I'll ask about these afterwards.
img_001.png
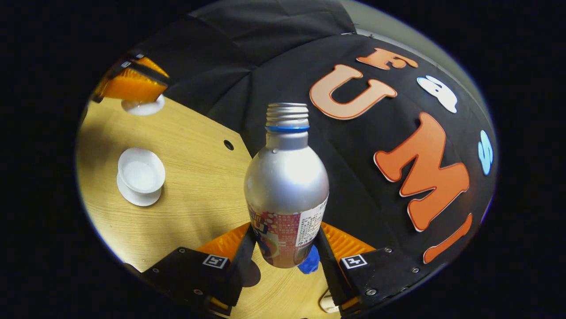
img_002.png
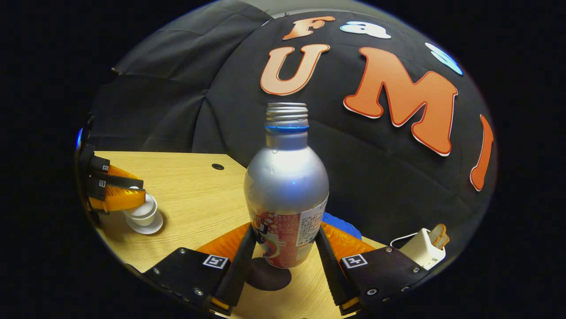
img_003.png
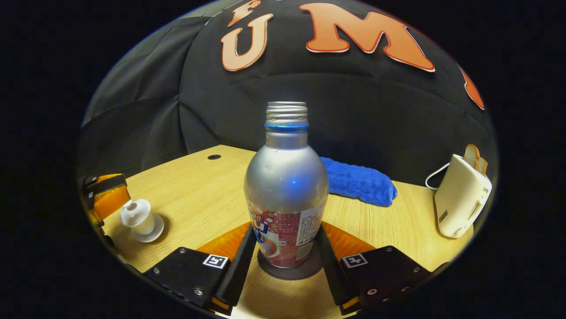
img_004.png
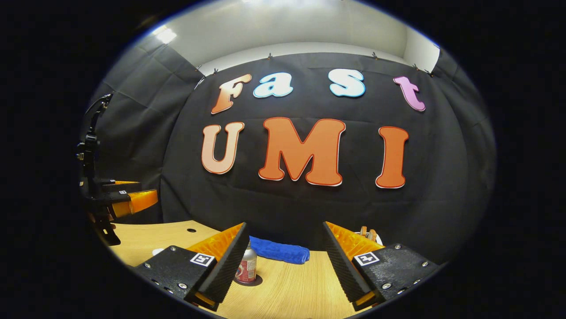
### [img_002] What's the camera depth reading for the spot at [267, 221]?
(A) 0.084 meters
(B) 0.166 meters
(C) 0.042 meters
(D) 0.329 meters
(A)

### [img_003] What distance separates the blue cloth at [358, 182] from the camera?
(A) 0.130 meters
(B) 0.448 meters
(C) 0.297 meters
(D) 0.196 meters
(C)

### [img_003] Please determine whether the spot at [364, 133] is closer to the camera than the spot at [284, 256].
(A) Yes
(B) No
(B)

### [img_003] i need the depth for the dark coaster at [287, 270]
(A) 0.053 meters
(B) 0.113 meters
(B)

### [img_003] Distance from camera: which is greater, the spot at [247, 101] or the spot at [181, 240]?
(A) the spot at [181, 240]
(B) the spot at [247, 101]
(B)

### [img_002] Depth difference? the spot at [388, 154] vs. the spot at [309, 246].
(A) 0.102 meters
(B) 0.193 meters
(B)

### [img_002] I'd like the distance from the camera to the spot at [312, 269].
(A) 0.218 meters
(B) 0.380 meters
(A)

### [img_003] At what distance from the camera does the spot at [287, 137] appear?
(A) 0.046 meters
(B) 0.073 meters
(B)

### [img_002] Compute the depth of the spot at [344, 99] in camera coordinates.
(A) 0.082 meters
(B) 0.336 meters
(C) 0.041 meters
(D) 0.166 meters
(B)

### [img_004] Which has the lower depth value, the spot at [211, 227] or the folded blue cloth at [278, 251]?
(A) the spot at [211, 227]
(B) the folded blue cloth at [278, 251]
(B)

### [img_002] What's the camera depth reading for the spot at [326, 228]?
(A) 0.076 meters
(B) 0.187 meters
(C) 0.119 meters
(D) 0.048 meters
(C)

